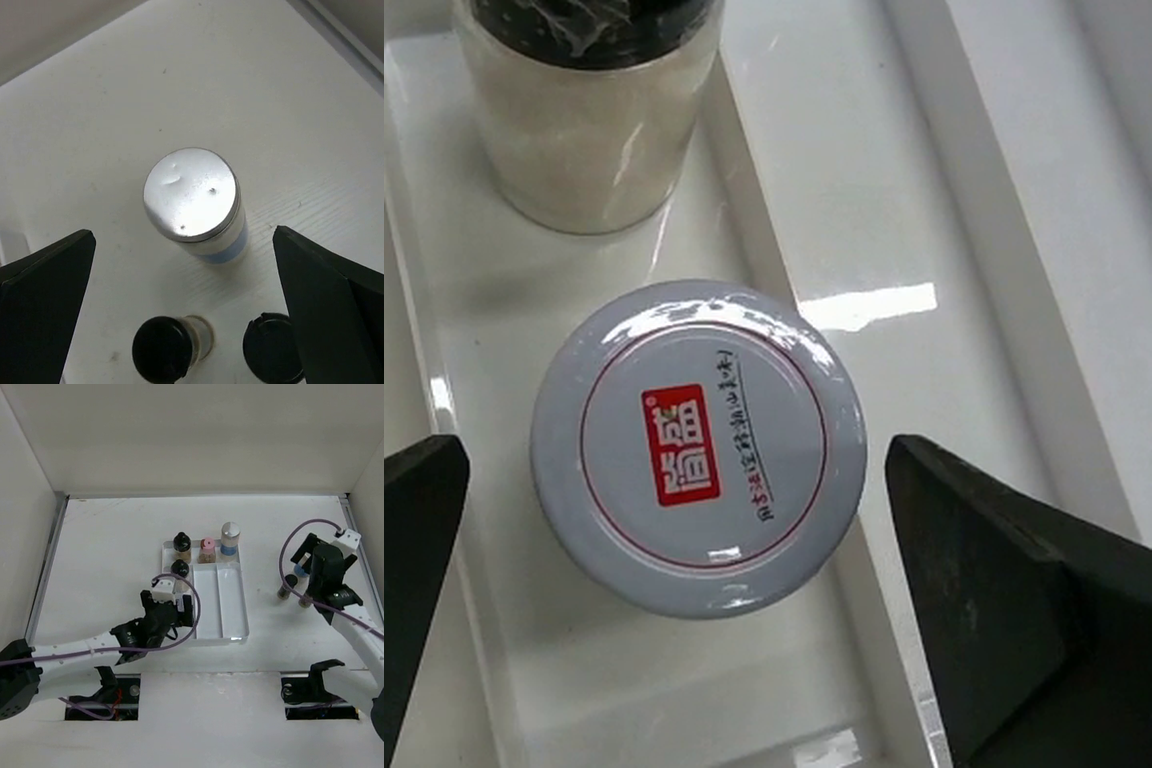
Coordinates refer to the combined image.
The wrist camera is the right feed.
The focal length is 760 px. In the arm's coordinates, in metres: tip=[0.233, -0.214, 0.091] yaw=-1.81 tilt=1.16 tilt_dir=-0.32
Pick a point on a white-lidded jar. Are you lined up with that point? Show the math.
White-lidded jar: pixel (697, 447)
Where the gripper would land if lowered straight down: (673, 453)
Error right in the image ≈ 0.002 m
Error up in the image ≈ -0.001 m
Image right, in the arm's axes = (cos(yaw), sin(yaw)) = (cos(-1.81), sin(-1.81)) = (-0.237, -0.972)
Image up, in the arm's axes = (-sin(yaw), cos(yaw)) = (0.972, -0.237)
Move = error right × image right + error up × image up = 0.002 × (-0.237, -0.972) + (-0.001) × (0.972, -0.237) = (-0.001, -0.002) m
Goal = tip + move = (0.233, -0.214) + (-0.001, -0.002) = (0.232, -0.216) m
Distance to move = √((-0.001)² + (-0.002)²) = 0.002 m
Lined up (within 0.02 m)? 0.002 < 0.02, so yes
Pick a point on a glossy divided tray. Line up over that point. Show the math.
Glossy divided tray: pixel (1004, 184)
Where the gripper would land if lowered straight down: (673, 453)
Error right in the image ≈ 0.113 m
Error up in the image ≈ 0.097 m
Image right, in the arm's axes = (cos(yaw), sin(yaw)) = (cos(-1.81), sin(-1.81)) = (-0.237, -0.972)
Image up, in the arm's axes = (-sin(yaw), cos(yaw)) = (0.972, -0.237)
Move = error right × image right + error up × image up = 0.113 × (-0.237, -0.972) + 0.097 × (0.972, -0.237) = (0.068, -0.133) m
Goal = tip + move = (0.233, -0.214) + (0.068, -0.133) = (0.301, -0.347) m
Distance to move = √(0.068² + (-0.133)²) = 0.149 m
Lined up before moving (within 0.02 m)? 0.149 ≥ 0.02, so no
